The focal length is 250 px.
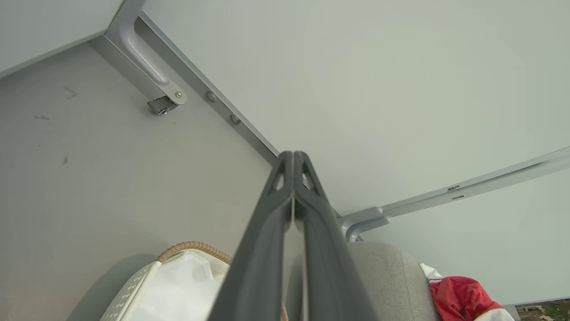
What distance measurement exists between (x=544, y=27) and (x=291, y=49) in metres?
0.529

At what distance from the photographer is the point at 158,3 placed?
548mm

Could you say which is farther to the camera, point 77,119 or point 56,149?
point 77,119

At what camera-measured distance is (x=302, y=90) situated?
0.643 meters

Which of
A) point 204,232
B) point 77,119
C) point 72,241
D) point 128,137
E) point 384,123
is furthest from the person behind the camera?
point 384,123

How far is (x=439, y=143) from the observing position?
2.244 ft

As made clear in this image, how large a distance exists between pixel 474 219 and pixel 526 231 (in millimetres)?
205

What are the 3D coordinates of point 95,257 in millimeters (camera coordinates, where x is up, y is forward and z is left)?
(-164, 407, 318)

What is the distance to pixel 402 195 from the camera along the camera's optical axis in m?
0.849

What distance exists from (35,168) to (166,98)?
0.277m

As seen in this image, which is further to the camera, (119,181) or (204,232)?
(204,232)

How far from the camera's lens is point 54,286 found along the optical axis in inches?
13.96

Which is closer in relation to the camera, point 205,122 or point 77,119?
point 77,119

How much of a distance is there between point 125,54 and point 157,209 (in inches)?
13.37

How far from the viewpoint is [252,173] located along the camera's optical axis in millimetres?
792

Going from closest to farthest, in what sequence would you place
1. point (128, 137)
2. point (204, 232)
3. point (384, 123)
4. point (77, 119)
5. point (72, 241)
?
point (72, 241) < point (77, 119) < point (128, 137) < point (204, 232) < point (384, 123)

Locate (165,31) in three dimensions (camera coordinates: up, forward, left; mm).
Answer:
(330, 592, 305)

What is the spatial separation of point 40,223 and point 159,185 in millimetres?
205

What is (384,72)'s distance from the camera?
57.4 centimetres

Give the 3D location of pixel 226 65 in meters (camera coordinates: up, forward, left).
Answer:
(0.254, 0.629, 0.155)

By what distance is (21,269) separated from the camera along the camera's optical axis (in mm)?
333

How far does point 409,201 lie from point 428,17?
0.607 meters

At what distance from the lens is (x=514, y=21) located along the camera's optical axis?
44.9cm
